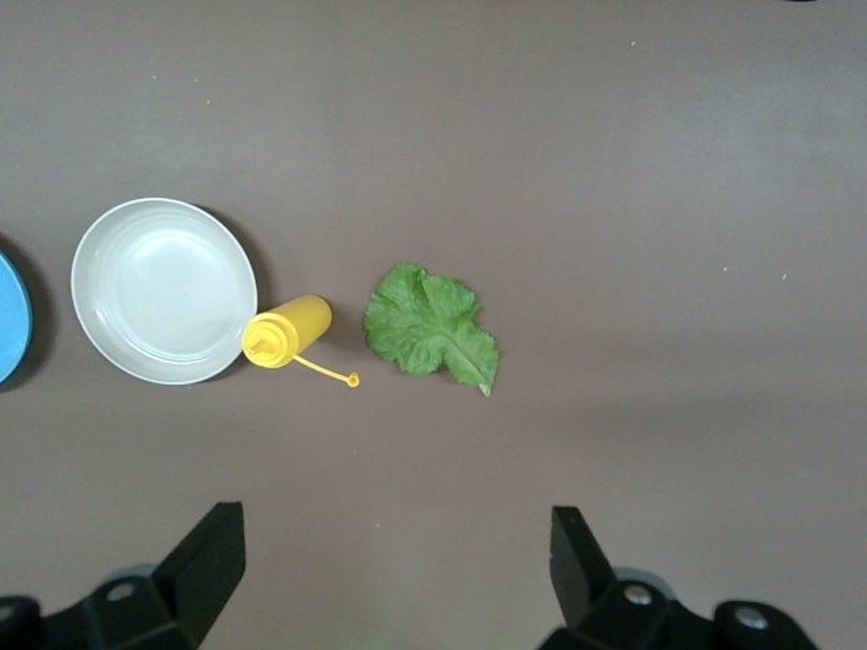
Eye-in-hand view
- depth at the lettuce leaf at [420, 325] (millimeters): 564
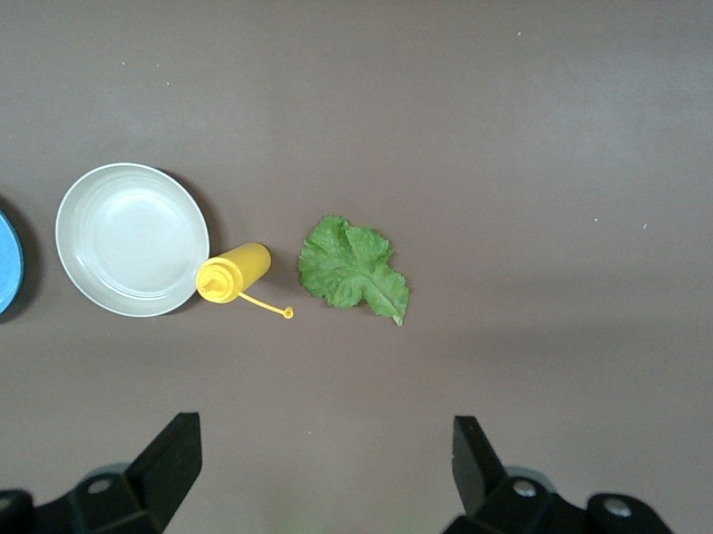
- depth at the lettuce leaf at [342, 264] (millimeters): 561
